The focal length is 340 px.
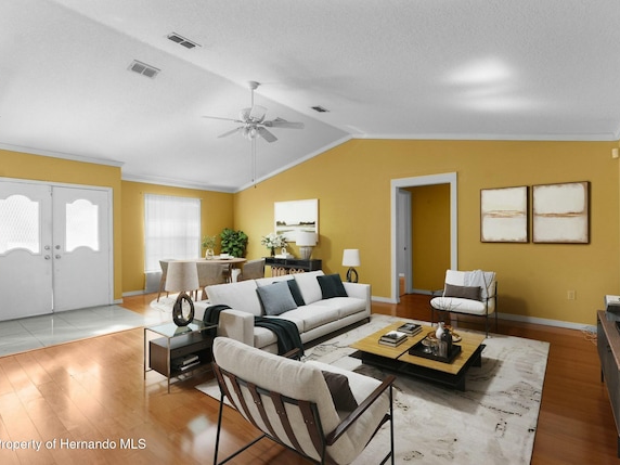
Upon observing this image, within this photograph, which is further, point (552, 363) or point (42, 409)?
point (552, 363)

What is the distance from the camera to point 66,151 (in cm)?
572

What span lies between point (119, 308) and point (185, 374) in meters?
3.58

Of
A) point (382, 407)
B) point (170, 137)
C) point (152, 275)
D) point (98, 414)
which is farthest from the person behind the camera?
point (152, 275)

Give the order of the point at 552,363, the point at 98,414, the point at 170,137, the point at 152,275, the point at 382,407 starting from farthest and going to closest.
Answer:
the point at 152,275 > the point at 170,137 > the point at 552,363 > the point at 98,414 > the point at 382,407

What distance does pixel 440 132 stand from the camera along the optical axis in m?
5.91

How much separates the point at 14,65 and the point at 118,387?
3.53 meters

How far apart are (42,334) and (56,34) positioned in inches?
149

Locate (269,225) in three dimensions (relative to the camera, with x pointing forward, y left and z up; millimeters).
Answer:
(8736, 1062, 167)

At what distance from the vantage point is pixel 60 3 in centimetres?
283

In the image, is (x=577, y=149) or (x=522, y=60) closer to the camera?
(x=522, y=60)

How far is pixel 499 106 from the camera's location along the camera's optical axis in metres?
4.02

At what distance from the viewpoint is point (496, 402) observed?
2847 millimetres

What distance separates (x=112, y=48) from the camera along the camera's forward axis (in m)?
3.49

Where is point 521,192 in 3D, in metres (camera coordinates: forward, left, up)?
(5.30, -3.20, 0.61)

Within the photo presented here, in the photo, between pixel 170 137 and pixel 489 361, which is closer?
pixel 489 361

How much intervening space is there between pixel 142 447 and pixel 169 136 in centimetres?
493

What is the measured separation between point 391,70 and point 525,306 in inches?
164

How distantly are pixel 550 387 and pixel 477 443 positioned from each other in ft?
4.41

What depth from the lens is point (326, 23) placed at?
263cm

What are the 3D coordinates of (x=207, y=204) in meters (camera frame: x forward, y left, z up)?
(9.05, 2.77, 0.76)

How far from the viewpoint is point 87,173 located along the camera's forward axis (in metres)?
6.09

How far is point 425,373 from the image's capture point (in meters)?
3.12
